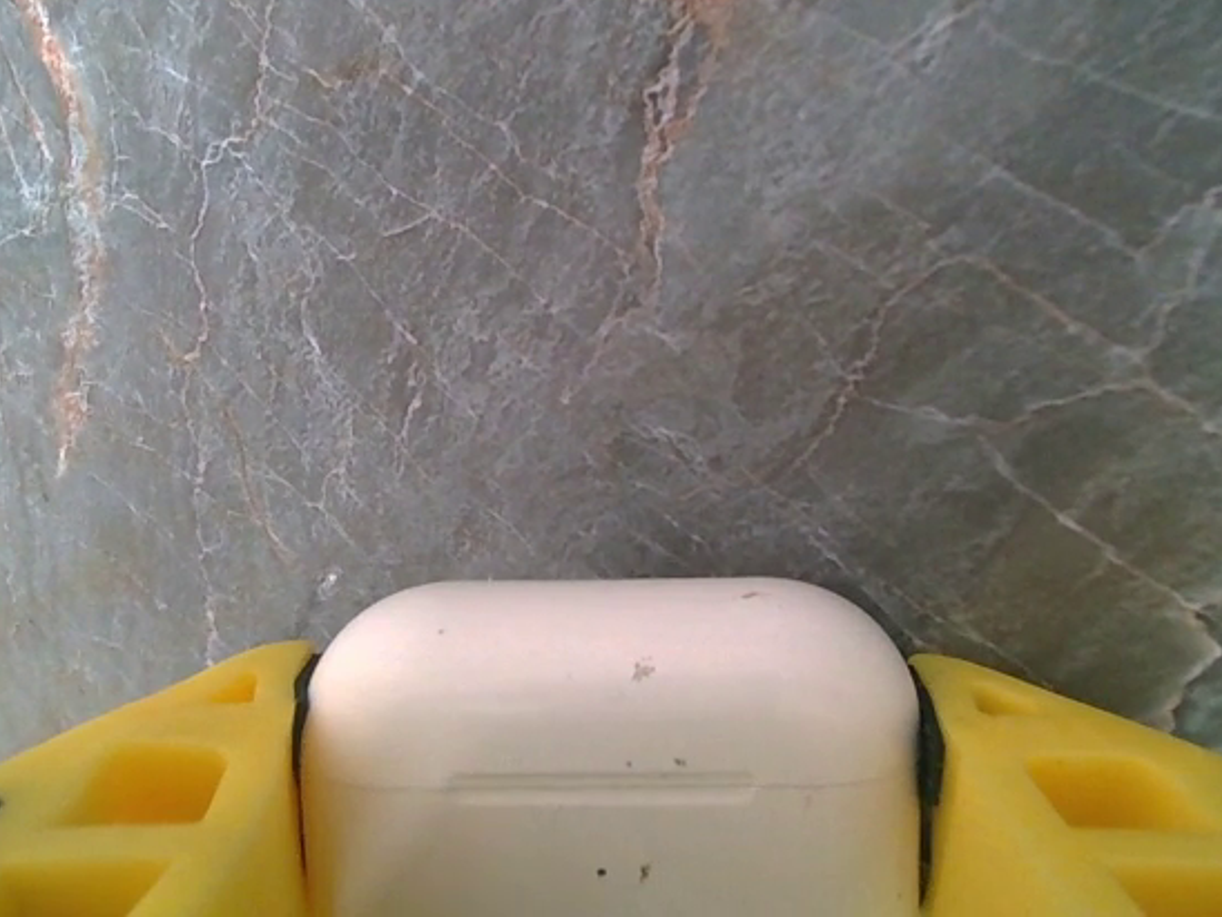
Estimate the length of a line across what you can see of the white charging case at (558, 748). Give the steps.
True span ≈ 5.4 cm
Edges: (304, 748), (913, 748)
Span in pixels = 913 − 304 = 609 px
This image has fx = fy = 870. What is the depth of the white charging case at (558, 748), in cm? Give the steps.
Distance = focal length × true span ÷ span in pixels = 870 × 5.4 ÷ 609 = 7.7 cm
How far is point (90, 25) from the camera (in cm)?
12.6
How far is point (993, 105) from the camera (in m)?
0.07
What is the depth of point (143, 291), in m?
0.14
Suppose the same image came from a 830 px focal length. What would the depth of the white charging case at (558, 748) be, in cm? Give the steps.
Distance = focal length × true span ÷ span in pixels = 830 × 5.4 ÷ 609 = 7.4 cm
